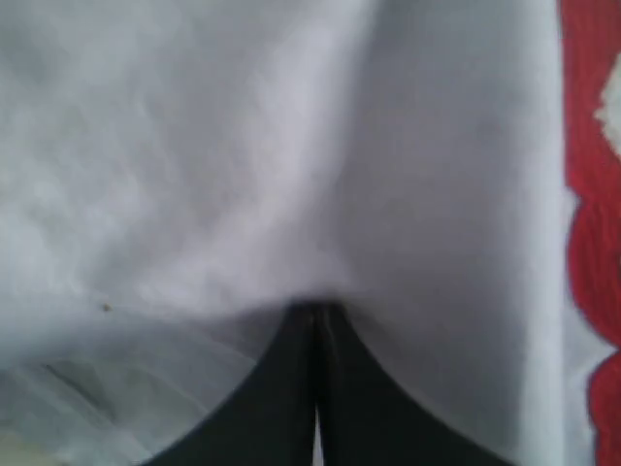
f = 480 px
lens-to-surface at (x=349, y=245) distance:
11.5cm
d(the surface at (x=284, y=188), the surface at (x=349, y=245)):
2.1cm
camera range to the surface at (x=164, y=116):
10.6cm
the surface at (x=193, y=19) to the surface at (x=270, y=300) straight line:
6.6cm
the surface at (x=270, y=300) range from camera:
11.7cm
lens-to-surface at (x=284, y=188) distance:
11.2cm
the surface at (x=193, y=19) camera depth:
10.0cm
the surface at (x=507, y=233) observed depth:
11.2cm
